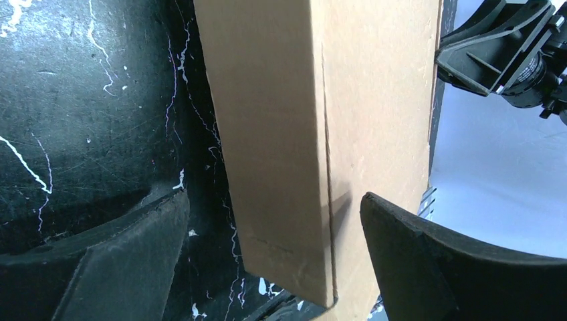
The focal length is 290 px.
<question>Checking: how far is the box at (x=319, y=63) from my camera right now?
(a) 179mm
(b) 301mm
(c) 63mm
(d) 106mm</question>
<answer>(d)</answer>
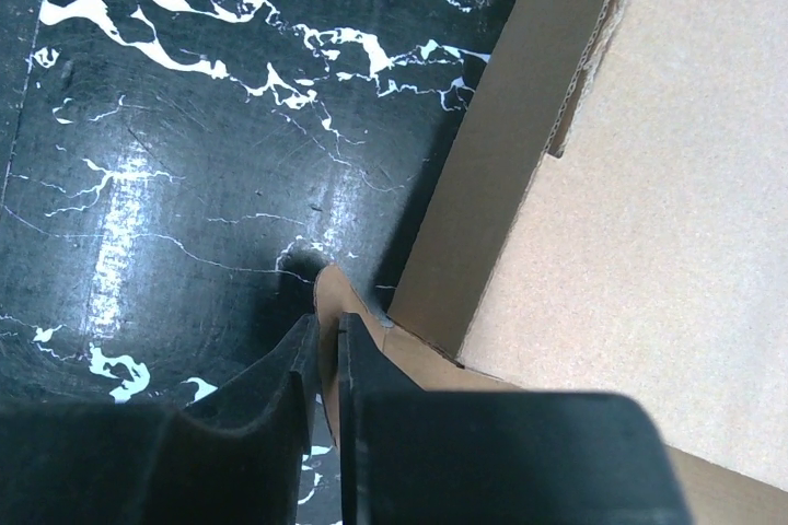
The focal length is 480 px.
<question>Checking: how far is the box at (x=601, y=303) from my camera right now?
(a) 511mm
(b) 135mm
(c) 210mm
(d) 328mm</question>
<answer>(b)</answer>
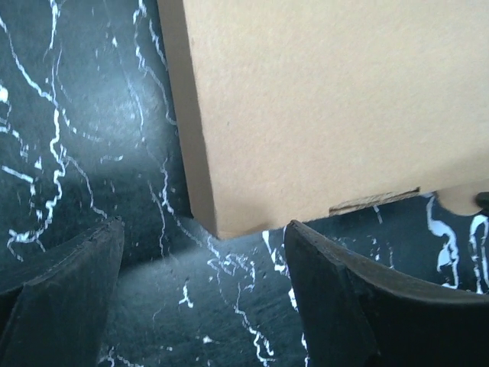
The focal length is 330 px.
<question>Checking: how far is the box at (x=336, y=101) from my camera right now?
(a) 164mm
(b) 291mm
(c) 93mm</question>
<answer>(a)</answer>
